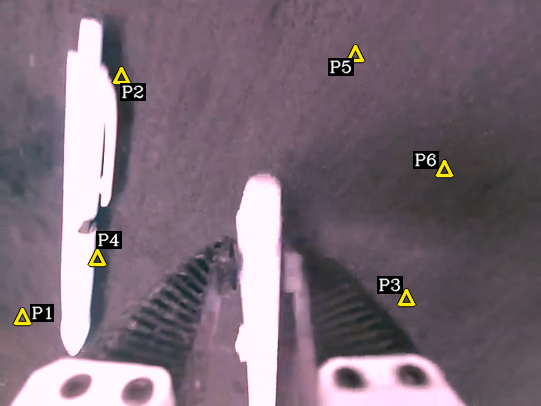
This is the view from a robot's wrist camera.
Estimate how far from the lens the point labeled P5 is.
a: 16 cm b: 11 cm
b: 11 cm
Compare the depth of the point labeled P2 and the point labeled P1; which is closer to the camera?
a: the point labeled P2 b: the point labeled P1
a: the point labeled P2
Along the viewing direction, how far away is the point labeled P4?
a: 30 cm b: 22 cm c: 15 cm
c: 15 cm
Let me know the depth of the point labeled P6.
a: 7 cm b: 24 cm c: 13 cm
c: 13 cm
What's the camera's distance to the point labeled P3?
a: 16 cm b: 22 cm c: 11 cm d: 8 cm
a: 16 cm
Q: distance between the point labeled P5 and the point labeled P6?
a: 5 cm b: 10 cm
a: 5 cm
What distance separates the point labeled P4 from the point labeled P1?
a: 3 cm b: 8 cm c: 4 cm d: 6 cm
d: 6 cm
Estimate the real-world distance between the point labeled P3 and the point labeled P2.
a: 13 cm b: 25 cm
a: 13 cm
